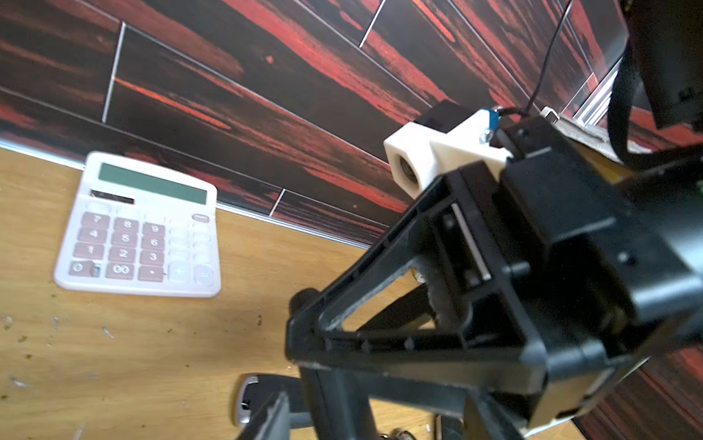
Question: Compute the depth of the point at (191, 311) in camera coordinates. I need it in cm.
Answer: 28.9 cm

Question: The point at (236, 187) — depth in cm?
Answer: 48.3 cm

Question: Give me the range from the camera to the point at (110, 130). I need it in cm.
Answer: 39.0 cm

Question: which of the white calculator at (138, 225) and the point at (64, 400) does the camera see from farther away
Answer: The white calculator at (138, 225)

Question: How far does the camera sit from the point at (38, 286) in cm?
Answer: 24.3 cm

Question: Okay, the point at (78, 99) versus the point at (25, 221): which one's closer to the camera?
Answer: The point at (25, 221)

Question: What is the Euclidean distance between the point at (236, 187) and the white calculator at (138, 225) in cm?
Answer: 18.5 cm

